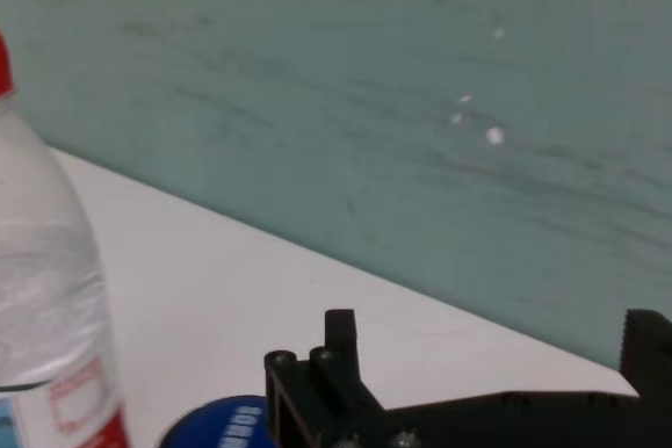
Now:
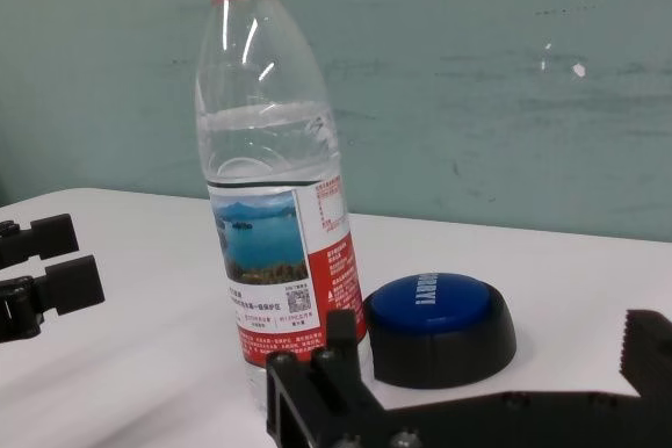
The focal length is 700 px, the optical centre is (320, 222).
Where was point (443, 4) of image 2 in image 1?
[356, 16]
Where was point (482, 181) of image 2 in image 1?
[378, 226]
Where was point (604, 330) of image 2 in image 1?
out of view
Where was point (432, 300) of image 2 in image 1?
out of view
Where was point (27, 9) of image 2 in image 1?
out of view
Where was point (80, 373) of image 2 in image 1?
out of view
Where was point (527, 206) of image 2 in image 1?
[422, 265]
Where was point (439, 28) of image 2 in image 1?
[348, 43]
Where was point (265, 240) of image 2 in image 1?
out of view
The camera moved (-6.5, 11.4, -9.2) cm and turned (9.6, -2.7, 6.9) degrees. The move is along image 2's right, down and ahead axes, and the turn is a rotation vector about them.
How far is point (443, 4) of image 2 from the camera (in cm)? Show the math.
Match in image 1: (356, 16)
Lens distortion: small
Without the rotation = (356, 16) rotated by (-9.6, 2.7, -6.9) degrees = (370, 133)
Shift in y = 133 − 4 = 129 px
Pixels from centre = 133 − 222 = -89 px
Depth = (focal length × move down − pixels from centre × move ahead) / shift = (700 × 11.4 − (-89) × (-9.2)) / 129 = (7980 − 818.8) / 129 = 7161.2 / 129 = 55.5 cm
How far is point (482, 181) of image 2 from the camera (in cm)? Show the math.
Match in image 1: (378, 226)
Lens distortion: small
Without the rotation = (378, 226) rotated by (-9.6, 2.7, -6.9) degrees = (420, 335)
Shift in y = 335 − 181 = 154 px
Pixels from centre = 335 − 222 = 113 px
Depth = (focal length × move down − pixels from centre × move ahead) / shift = (700 × 11.4 − 113 × (-9.2)) / 154 = (7980 − (-1039.6)) / 154 = 9019.6 / 154 = 58.6 cm
